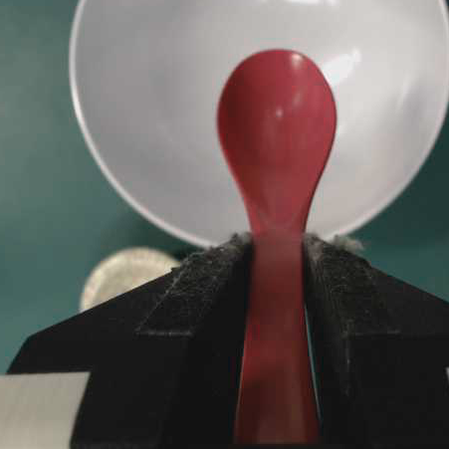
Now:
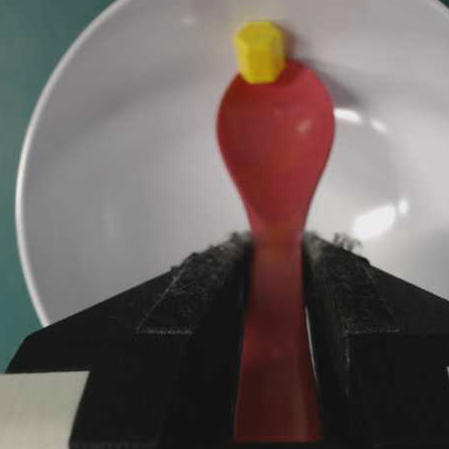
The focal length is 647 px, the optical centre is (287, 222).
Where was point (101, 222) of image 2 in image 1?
[128, 84]
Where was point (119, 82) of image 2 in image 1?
out of view
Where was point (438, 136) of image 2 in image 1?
[384, 9]
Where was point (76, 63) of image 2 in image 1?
out of view
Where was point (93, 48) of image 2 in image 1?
out of view
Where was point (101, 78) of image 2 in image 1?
out of view
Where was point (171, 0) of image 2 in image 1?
out of view
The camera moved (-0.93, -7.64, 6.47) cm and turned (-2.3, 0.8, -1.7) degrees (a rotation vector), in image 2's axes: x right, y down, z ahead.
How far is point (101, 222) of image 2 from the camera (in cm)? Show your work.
In image 1: (128, 84)
Lens distortion: small
Corrected for the turn = (128, 84) rotated by (2.3, -0.8, 1.7) degrees = (121, 51)
Parallax in y = 51 - 222 = -171 px
Pixels from centre = 51 - 222 = -171 px
Depth = (focal length * move down - pixels from centre * move ahead) / parallax = (647 * (-7.64) - (-171) * 6.47) / (-171) = (-4943.08 - (-1106.37)) / (-171) = -3836.71 / (-171) = 22.4 cm
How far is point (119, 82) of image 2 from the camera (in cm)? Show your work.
In image 1: out of view, so can't triangulate
Depth by eye ≈ 21.5 cm
